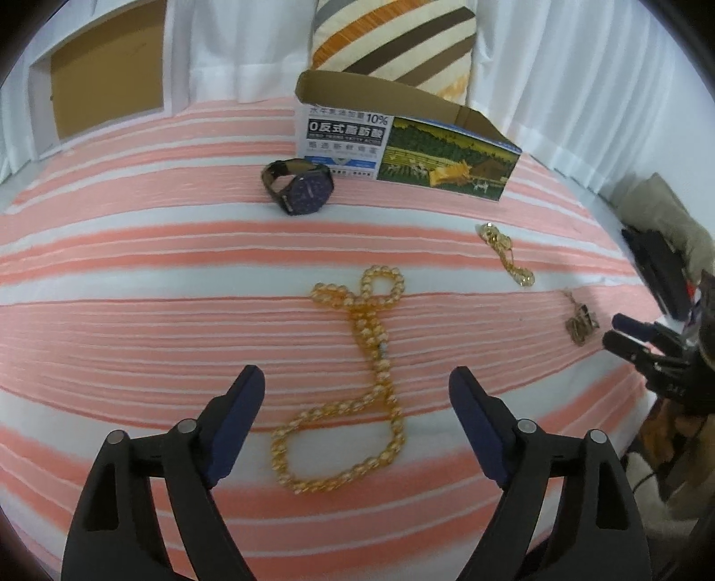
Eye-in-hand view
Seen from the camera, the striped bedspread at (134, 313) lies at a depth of 13 centimeters.
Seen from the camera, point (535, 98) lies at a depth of 52 centimeters.
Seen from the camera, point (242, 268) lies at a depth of 17 centimeters.
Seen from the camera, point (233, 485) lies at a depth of 9 centimeters.
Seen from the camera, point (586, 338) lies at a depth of 20 centimeters.
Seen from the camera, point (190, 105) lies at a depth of 42 centimeters.
